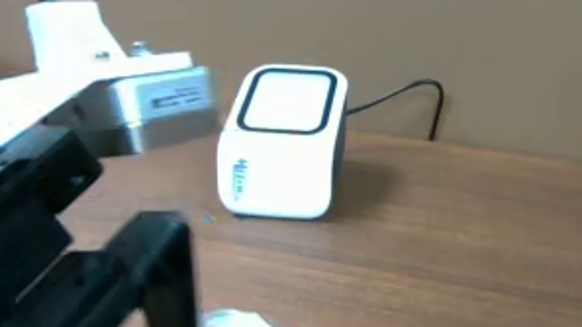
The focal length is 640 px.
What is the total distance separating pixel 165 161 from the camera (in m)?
0.614

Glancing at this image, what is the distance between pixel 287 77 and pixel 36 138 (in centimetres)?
39.7

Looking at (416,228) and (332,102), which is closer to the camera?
(416,228)

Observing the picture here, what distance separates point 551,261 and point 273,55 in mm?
362

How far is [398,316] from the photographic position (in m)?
0.394

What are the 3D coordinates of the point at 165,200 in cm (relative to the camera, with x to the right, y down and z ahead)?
(-9.8, 3.0, 54.7)

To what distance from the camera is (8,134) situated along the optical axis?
0.573ft

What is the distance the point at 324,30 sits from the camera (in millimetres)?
636

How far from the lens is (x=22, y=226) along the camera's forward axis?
15.2cm

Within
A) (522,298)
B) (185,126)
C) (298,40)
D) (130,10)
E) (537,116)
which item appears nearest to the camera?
(185,126)

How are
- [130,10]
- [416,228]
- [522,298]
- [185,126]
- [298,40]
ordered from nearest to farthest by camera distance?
[185,126]
[522,298]
[416,228]
[298,40]
[130,10]

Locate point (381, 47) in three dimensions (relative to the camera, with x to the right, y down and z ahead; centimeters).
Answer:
(8.9, -11.3, 61.9)

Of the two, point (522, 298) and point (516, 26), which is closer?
point (522, 298)

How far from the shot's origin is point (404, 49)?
2.003 ft

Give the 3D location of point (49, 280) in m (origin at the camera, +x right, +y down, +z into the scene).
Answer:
(-0.051, 0.026, 0.152)

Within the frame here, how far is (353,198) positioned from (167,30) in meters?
0.304

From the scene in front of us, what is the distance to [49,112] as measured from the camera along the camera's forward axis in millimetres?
181

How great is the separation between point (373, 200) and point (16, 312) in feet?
1.329

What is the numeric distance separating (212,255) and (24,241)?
0.319 m

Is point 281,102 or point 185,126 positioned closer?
point 185,126

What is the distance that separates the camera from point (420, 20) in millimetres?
592

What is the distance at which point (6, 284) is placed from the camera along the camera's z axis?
5.79 inches

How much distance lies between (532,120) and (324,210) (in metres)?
0.236
